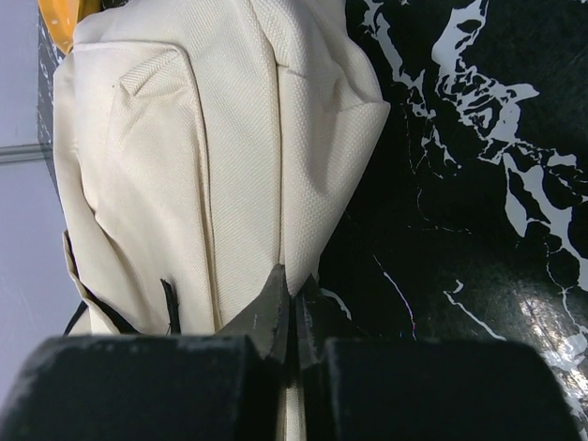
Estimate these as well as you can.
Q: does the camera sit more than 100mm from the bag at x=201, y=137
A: Yes
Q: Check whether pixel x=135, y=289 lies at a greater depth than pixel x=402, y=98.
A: Yes
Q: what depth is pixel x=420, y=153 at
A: Approximately 154mm
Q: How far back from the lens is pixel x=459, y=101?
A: Approximately 138mm
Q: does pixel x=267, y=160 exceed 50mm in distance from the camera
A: Yes
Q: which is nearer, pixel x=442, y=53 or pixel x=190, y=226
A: Pixel x=442, y=53
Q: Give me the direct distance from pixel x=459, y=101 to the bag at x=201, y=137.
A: Approximately 102mm
